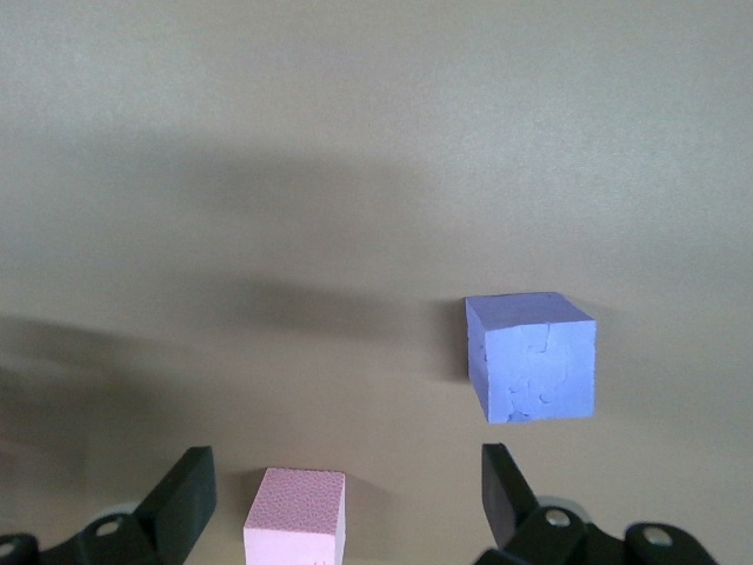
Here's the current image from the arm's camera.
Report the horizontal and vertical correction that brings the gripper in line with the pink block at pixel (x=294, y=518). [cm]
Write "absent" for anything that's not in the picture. Left 4.4 cm and down 10.9 cm
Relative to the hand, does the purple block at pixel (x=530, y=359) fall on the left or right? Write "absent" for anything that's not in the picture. Right
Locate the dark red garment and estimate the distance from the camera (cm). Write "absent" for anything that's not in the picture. absent
